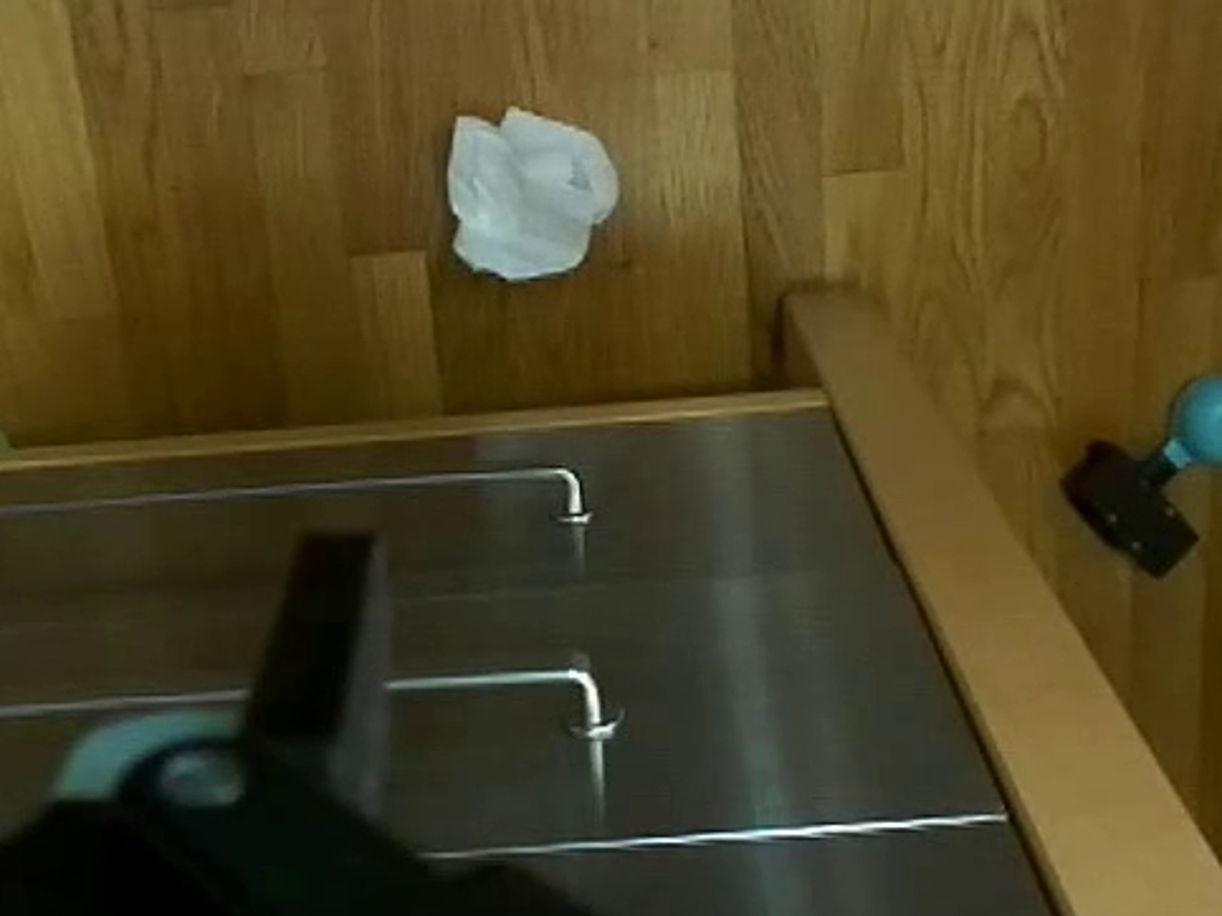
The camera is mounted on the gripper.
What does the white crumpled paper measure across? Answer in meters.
0.118 m
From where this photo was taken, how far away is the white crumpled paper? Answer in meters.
1.308 m
